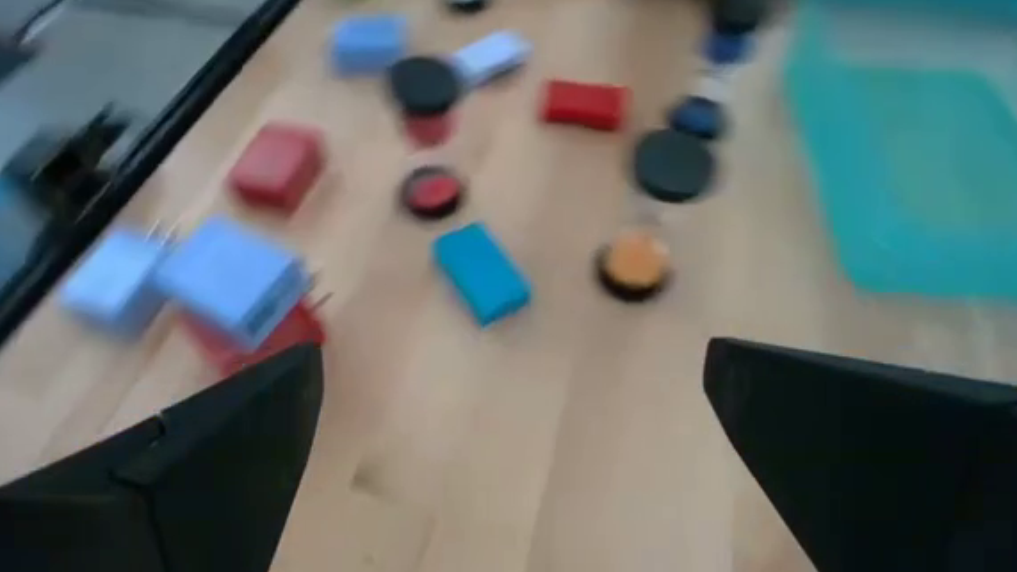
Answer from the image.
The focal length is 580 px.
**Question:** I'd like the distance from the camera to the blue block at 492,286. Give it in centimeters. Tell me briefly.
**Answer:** The z-distance from the camera to the blue block at 492,286 is 34.6 cm.

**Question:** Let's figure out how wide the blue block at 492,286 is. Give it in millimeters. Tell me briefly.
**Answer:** The real-world width of the blue block at 492,286 is close to 37 mm.

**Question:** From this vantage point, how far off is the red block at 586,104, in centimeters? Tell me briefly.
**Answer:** Relative to the camera, the red block at 586,104 sits at a depth of 43.9 cm.

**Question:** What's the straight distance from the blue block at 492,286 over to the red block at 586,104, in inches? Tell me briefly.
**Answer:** distance from the blue block at 492,286 to the red block at 586,104 is roughly 7.1 in

